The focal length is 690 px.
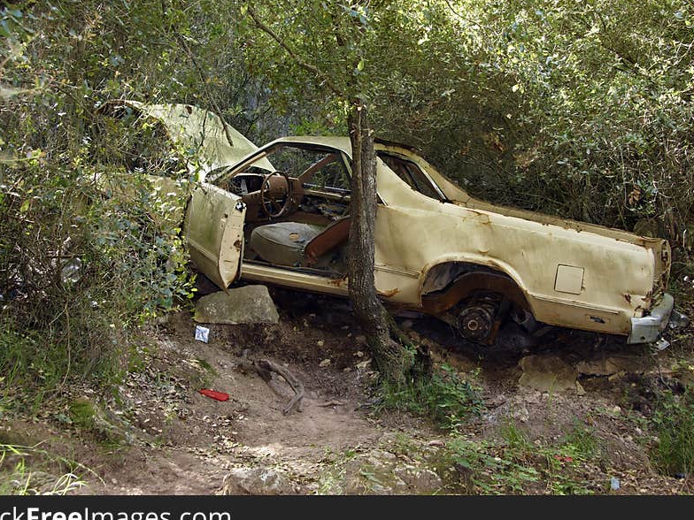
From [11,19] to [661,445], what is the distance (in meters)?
4.84

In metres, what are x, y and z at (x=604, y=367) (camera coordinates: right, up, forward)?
(2.19, -0.92, 5.92)

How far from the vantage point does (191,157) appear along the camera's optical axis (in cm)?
452

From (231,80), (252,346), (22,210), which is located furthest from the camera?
(231,80)

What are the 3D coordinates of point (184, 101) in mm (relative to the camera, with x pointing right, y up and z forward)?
(-1120, 1095, 4760)

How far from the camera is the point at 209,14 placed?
4.95m

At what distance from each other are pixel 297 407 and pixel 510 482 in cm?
192

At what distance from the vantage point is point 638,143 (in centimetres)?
602

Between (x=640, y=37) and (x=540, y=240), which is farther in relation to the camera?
(x=640, y=37)

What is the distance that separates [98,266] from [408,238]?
104 inches

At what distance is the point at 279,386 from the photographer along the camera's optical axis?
18.9 ft

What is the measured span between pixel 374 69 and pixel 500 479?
3.97 m

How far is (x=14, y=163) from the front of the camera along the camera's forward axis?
370 centimetres

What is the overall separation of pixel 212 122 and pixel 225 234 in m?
0.95

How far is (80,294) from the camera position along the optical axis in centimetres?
436

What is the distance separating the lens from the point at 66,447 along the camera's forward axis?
3.67 metres

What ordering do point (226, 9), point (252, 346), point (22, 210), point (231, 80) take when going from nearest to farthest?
point (22, 210), point (226, 9), point (252, 346), point (231, 80)

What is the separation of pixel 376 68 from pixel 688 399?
396 centimetres

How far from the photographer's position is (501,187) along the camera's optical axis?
7.74 meters

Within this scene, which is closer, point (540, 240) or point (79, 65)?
point (79, 65)

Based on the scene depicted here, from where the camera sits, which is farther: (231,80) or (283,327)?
(231,80)

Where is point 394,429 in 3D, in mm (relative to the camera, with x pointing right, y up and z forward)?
(349, -1251, 5090)

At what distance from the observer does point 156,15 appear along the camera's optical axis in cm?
429
